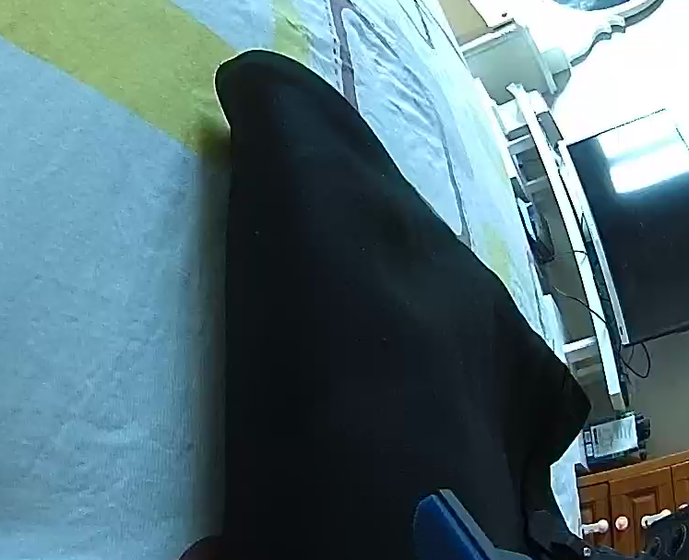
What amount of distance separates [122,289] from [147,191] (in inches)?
1.38

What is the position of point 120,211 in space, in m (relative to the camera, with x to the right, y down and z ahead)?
(-0.059, -0.019, 0.144)

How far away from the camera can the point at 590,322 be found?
1.668m

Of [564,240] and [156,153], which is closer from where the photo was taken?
[156,153]

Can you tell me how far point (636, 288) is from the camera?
5.720ft

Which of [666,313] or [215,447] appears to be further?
[666,313]

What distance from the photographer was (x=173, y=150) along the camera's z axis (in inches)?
6.90

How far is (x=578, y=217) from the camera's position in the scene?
1974 millimetres

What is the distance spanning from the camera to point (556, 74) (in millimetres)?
2515

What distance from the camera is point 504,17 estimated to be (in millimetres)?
2222

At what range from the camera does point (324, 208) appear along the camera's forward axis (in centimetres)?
18.3

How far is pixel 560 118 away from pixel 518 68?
30.1 cm

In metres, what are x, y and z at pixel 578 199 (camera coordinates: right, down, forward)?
(0.899, -0.312, 2.020)

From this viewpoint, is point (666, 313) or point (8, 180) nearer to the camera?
point (8, 180)

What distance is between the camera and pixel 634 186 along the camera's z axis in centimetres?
191.4

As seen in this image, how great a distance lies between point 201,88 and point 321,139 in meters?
0.051

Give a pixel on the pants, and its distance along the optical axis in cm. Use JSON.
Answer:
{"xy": [346, 391], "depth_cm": 15.5}

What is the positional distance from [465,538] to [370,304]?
8.8 cm
